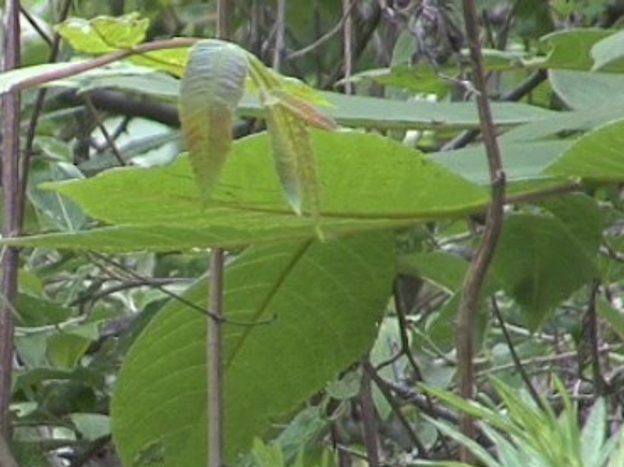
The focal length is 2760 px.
Comparing the small green leaflet near column 211, row 107 and the large green leaf near column 262, row 198, the one that measures more along its longest axis is the large green leaf.
As for the large green leaf near column 262, row 198 and the small green leaflet near column 211, row 107, the farther away is the large green leaf.
